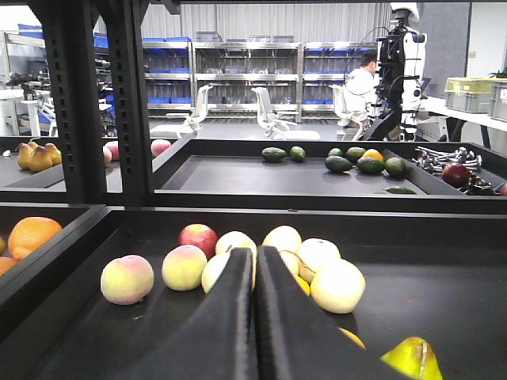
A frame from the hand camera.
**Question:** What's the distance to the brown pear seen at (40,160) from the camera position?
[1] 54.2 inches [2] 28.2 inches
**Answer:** [1] 54.2 inches

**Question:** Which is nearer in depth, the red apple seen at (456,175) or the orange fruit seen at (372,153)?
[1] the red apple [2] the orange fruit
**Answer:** [1] the red apple

